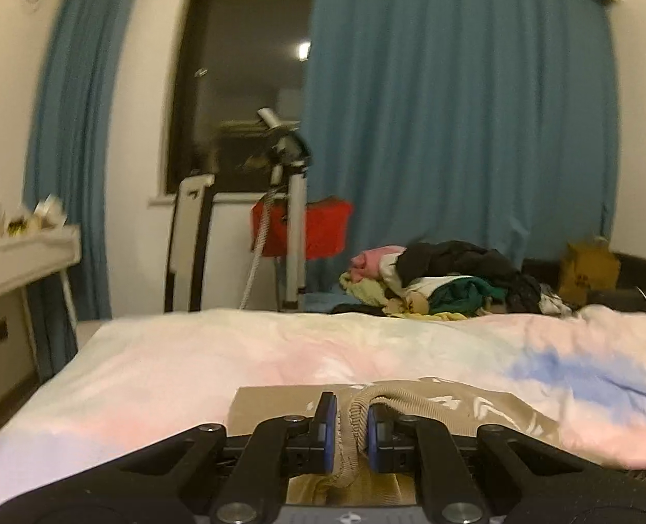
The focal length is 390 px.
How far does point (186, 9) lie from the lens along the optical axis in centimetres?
167.0

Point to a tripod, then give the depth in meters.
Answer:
[291,207], 1.203 meters

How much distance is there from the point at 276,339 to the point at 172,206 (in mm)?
1446

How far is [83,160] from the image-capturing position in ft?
5.354

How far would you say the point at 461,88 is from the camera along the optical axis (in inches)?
64.81

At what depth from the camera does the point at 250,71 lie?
181.3 centimetres

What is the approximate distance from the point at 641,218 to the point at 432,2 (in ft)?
5.152

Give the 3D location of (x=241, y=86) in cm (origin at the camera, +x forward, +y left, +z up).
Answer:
(182.7, 43.1, 91.9)

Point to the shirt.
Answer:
(481,408)

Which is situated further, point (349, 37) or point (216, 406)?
point (349, 37)

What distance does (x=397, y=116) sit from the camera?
5.536 feet

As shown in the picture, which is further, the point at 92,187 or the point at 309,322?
the point at 92,187

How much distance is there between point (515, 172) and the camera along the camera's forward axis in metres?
1.722

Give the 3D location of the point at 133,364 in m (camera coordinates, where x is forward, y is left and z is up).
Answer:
(0.453, 0.255, -0.130)

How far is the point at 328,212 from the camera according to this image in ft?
4.467

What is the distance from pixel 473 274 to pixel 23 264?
1706 mm

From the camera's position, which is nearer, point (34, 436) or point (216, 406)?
point (34, 436)

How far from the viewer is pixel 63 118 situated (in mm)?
1544

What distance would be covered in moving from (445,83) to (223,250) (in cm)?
135.1
